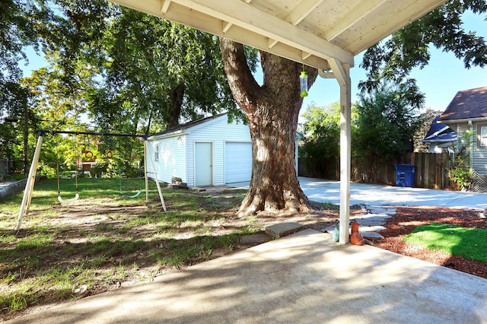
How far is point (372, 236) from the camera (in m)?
3.566
